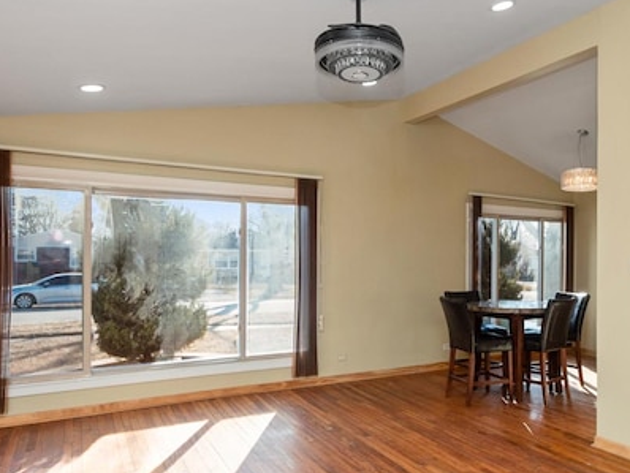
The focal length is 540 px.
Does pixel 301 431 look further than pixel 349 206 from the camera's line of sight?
No

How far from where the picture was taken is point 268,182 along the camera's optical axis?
571cm

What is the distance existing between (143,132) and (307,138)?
1618mm

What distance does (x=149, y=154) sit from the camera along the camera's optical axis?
5241 mm

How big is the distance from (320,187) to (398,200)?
39.7 inches

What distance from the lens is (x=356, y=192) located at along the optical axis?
6135 mm

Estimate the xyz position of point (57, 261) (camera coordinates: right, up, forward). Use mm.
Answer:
(-2150, -227, 4950)

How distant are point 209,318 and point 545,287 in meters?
4.81

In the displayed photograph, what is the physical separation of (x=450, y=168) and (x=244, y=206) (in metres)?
2.66

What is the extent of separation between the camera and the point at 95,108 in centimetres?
488

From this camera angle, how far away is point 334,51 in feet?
8.88

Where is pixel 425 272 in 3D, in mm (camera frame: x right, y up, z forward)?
(1343, -444, 6460)

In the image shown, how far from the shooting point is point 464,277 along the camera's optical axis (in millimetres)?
6689

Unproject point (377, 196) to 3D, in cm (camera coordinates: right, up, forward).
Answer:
(73, 45, 624)

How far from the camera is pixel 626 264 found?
138 inches

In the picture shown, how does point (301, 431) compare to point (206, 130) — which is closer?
point (301, 431)

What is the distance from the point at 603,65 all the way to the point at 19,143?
15.0 feet

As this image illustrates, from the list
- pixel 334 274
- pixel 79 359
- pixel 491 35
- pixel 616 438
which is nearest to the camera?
pixel 616 438

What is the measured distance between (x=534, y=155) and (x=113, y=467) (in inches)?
230

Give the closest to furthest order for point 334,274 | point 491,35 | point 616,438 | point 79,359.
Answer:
point 616,438
point 491,35
point 79,359
point 334,274

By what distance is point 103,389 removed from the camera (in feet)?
16.6

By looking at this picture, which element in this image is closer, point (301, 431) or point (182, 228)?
point (301, 431)

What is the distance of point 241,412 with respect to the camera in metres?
4.89
